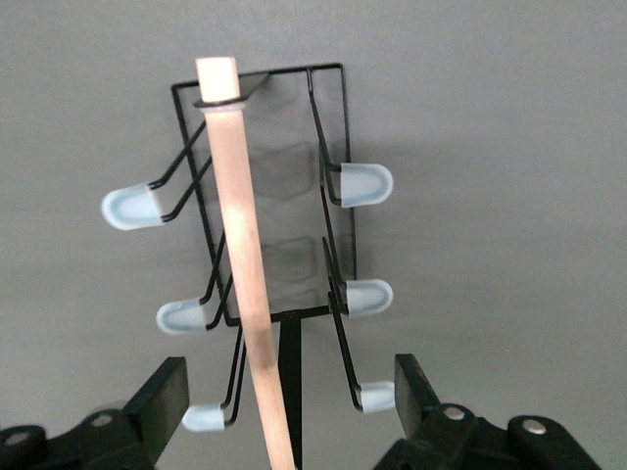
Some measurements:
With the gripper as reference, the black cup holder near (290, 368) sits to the left.
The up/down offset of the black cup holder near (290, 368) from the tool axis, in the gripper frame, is 2.2in down.
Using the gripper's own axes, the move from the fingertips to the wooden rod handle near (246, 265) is 0.7in to the left, 2.1in up and 0.4in back.
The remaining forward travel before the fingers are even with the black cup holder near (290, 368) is 5.5in.
